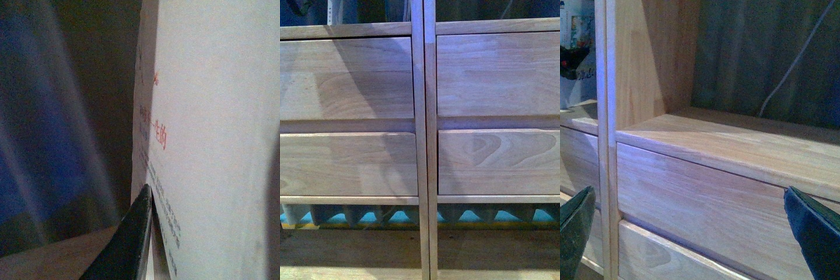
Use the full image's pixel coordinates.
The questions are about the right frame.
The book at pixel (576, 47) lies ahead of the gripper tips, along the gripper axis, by 38 cm.
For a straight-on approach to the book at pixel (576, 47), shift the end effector 18 cm to the left and 1 cm up.
